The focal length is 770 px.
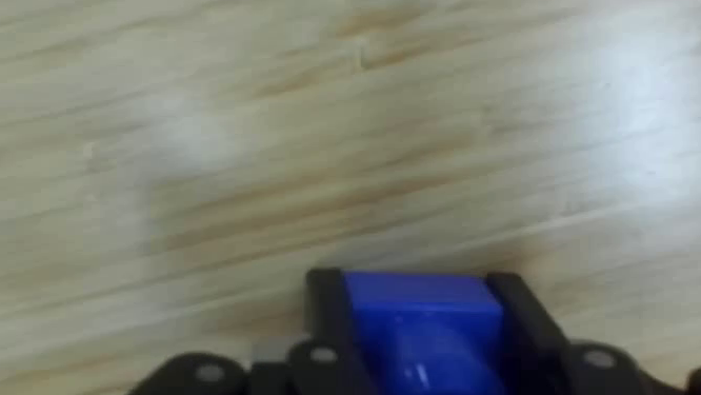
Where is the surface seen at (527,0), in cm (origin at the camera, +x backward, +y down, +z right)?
(-15.9, -3.9, 3.5)

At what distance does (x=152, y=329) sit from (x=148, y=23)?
67mm

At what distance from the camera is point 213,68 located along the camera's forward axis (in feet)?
0.51

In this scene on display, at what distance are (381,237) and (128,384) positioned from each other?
0.07m

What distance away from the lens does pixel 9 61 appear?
15.1 centimetres

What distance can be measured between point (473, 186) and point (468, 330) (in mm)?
33

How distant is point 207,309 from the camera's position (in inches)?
6.66

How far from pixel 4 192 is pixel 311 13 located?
0.07 m

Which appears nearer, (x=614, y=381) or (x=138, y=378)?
(x=614, y=381)

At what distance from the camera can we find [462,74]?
16.2cm

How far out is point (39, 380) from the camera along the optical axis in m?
0.17

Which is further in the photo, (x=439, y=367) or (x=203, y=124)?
(x=203, y=124)

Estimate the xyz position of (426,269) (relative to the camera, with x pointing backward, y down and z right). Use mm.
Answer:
(-173, 16, 17)

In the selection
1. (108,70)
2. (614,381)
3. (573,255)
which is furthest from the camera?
(573,255)

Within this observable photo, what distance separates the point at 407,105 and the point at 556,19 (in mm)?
34

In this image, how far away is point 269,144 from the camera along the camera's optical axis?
16.1 centimetres

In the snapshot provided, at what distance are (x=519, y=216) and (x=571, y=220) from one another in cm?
1.1

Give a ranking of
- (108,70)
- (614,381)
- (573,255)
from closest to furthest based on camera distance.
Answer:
(614,381), (108,70), (573,255)

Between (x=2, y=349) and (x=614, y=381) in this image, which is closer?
(x=614, y=381)

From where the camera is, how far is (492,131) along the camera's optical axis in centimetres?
16.5

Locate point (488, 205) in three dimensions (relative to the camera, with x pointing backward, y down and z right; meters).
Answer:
(-0.170, 0.002, 0.030)

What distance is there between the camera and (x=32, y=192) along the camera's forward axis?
0.16 metres

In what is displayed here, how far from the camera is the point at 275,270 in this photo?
169mm
